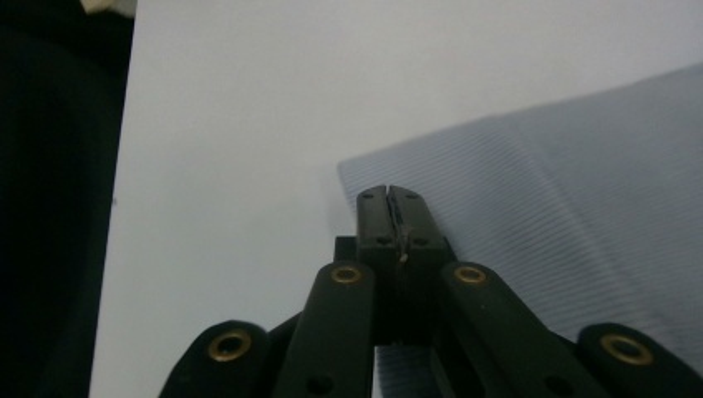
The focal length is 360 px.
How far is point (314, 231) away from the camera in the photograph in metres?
0.14

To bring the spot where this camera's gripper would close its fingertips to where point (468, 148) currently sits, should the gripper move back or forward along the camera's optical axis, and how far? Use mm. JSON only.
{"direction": "forward", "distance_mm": 23}

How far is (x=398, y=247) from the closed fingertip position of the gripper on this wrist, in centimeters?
3.2

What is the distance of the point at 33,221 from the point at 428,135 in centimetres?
18.1

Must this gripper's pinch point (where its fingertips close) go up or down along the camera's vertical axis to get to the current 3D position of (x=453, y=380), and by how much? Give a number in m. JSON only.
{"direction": "down", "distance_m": 0.028}

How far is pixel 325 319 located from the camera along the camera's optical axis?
0.06 metres

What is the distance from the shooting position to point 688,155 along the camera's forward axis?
0.367 feet

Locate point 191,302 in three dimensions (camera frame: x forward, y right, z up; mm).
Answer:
(133, -59, -39)

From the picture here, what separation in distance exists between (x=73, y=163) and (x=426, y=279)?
18.4 cm

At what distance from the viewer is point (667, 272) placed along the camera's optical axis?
9.2cm

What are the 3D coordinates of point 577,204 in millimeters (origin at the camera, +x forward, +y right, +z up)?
(107, 68, -2)

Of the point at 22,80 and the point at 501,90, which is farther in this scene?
the point at 22,80

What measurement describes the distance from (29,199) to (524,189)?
0.705ft

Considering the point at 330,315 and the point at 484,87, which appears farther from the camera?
the point at 484,87

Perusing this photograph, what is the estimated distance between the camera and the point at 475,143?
13.6 centimetres

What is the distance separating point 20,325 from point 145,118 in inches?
4.01

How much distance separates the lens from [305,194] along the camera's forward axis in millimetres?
146

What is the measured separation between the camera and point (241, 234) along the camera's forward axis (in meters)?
0.14

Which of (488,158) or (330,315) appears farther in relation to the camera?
(488,158)

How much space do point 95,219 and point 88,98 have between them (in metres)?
0.08

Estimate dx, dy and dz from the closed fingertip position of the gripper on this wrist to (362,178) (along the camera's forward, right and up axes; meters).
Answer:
(0.025, -0.005, 0.014)

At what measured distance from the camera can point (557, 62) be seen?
15.9 centimetres

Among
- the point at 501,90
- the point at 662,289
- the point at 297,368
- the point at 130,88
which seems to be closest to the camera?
the point at 297,368

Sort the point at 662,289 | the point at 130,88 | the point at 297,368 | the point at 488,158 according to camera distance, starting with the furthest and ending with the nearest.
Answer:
the point at 130,88 > the point at 488,158 > the point at 662,289 > the point at 297,368

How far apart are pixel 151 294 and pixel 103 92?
5.06 inches

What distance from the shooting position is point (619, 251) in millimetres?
95

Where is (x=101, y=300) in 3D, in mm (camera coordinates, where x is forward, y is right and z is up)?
(138, -96, -40)
